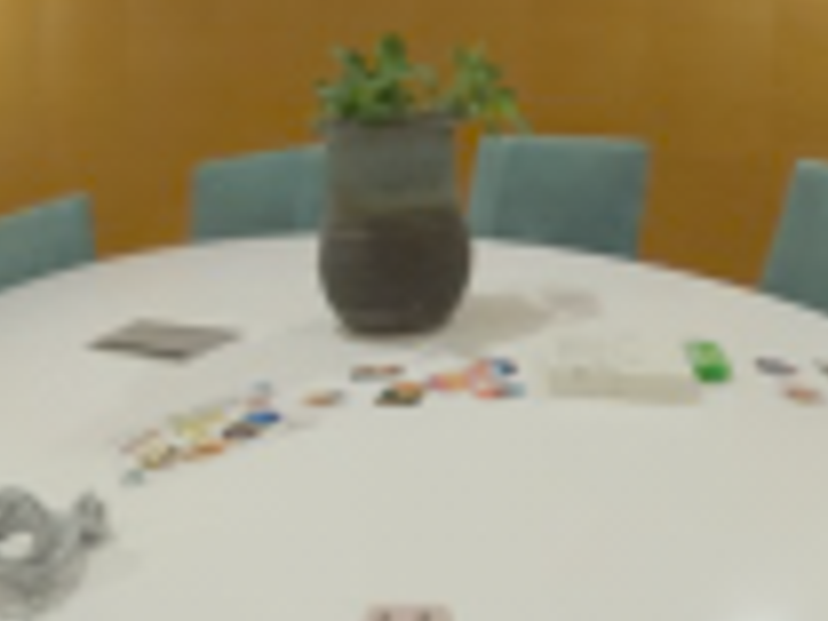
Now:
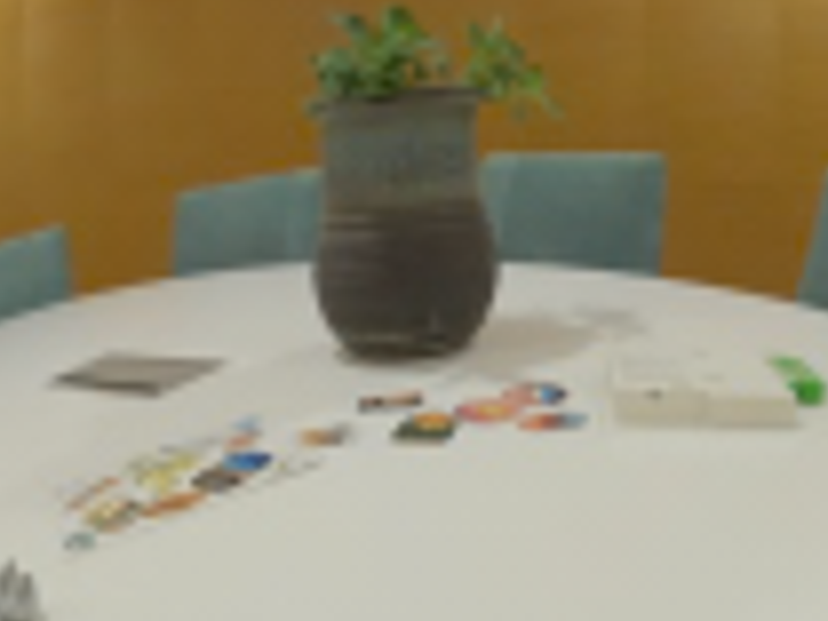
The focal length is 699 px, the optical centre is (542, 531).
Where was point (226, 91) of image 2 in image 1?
[242, 61]
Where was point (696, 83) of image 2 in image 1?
[693, 66]
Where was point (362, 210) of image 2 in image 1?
[357, 216]
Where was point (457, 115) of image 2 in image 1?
[439, 135]
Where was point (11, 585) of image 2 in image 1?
[89, 508]
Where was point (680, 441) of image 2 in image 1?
[597, 411]
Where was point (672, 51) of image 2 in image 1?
[671, 35]
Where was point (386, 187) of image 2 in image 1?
[378, 196]
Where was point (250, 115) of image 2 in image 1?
[264, 84]
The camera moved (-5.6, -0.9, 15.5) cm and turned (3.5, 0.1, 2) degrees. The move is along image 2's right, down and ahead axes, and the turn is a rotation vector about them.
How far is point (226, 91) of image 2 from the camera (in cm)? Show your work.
Match in image 1: (242, 61)
Lens distortion: too large to triangulate
Depth by eye ≈ 236.1 cm
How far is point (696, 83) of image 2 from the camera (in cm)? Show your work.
Match in image 1: (693, 66)
Lens distortion: too large to triangulate
Depth by eye ≈ 214.9 cm
